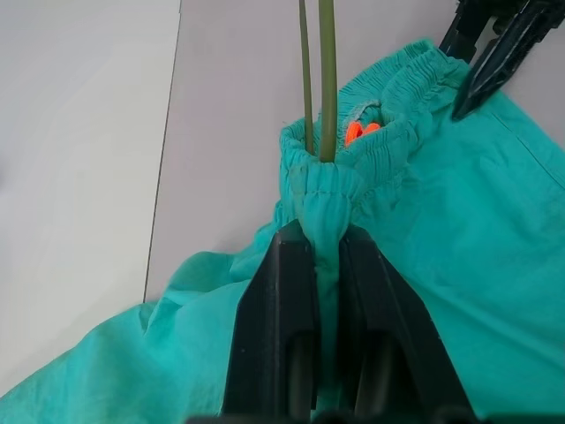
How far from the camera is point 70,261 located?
11.70 inches

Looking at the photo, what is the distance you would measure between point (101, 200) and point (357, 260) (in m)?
0.302

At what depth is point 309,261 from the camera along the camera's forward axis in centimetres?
6.9

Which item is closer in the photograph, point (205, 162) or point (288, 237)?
point (288, 237)

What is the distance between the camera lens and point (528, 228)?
204 mm

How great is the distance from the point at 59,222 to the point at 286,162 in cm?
30.0

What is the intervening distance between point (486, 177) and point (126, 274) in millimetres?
270

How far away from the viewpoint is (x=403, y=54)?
0.731 feet

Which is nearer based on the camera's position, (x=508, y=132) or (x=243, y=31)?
(x=508, y=132)

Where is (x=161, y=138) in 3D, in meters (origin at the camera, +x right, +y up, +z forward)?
(-0.110, 0.069, 0.321)

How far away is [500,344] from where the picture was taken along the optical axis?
18.0 cm

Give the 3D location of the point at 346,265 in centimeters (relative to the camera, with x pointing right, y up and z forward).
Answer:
(1.3, -1.1, 6.9)

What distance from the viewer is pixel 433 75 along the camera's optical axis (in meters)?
0.218

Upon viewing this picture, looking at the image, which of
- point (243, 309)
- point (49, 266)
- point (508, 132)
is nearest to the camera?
point (243, 309)

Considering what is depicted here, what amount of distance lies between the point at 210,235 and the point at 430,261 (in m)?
0.156

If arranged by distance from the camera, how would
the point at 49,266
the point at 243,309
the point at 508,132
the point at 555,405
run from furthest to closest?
the point at 49,266
the point at 508,132
the point at 555,405
the point at 243,309

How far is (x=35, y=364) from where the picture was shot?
265 mm

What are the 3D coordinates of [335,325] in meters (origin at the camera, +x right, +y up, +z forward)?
(0.011, -0.023, 0.072)

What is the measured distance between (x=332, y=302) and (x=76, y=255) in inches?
11.53

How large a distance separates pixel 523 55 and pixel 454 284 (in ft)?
0.487

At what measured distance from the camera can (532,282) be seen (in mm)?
192

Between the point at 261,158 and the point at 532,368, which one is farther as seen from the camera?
the point at 261,158

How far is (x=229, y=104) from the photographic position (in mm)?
314
